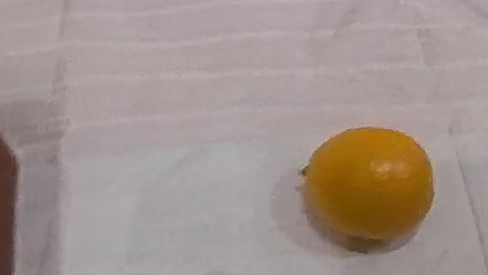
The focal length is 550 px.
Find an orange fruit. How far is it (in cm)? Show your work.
Pixel: (369, 182)
Endpoints: (303, 184), (432, 184)
Span in the image = 432 - 303 = 129 px
Real span ~ 4.0 cm
Depth = focal length * real span / span in the image = 550 * 4.0 / 129 = 17.1 cm
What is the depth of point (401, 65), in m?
0.22
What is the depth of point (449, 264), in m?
0.18
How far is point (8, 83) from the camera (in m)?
0.21
